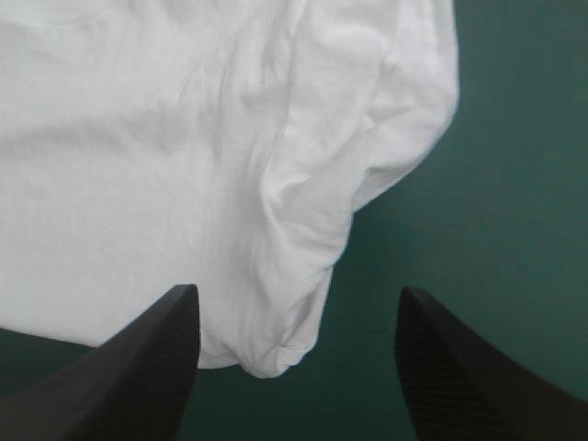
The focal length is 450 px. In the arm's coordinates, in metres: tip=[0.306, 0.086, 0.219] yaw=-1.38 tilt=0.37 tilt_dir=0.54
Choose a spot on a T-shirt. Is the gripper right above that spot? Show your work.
T-shirt: at (312, 221)
Going straight down, the gripper lands at: (324, 253)
Error right in the image ≈ -0.006 m
Error up in the image ≈ 0.017 m
Image right, in the arm's axes = (cos(yaw), sin(yaw)) = (cos(-1.38), sin(-1.38)) = (0.190, -0.982)
Image up, in the arm's axes = (-sin(yaw), cos(yaw)) = (0.982, 0.190)
Move = error right × image right + error up × image up = -0.006 × (0.190, -0.982) + 0.017 × (0.982, 0.190) = (0.016, 0.009) m
Goal = tip + move = (0.306, 0.086) + (0.016, 0.009) = (0.322, 0.095) m
Length of the move = √(0.016² + 0.009²) = 0.018 m
Lined up (within 0.02 m)? 0.018 < 0.02, so yes
